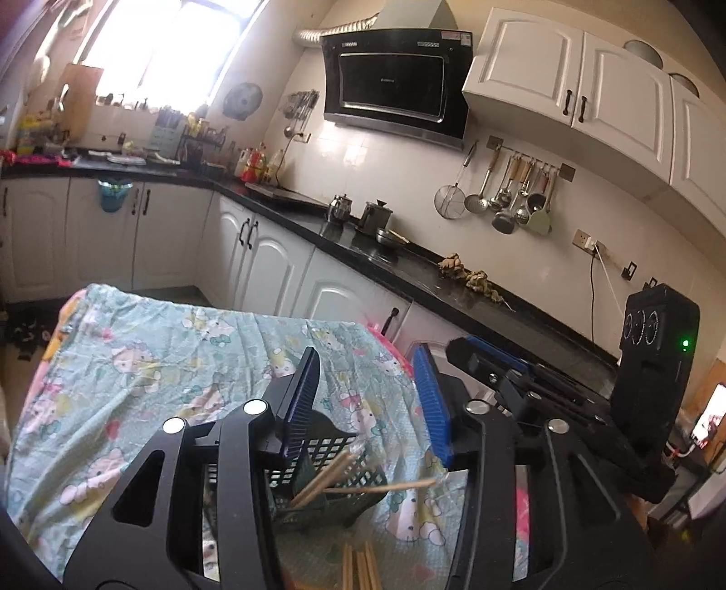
<question>Checking: how far is the spot at pixel (479, 372) from my camera right now?
a. 26 centimetres b. 15 centimetres</question>
<answer>b</answer>
<question>What's the depth to the spot at pixel (291, 169)?
a. 106 centimetres b. 173 centimetres</question>
<answer>b</answer>
<question>please estimate depth for the spot at pixel (241, 298)
a. 191 centimetres b. 298 centimetres c. 123 centimetres d. 465 centimetres</question>
<answer>c</answer>
<question>The spot at pixel (313, 443) and the spot at pixel (440, 189): which of them is farther from the lens?
a. the spot at pixel (440, 189) b. the spot at pixel (313, 443)</question>
<answer>a</answer>
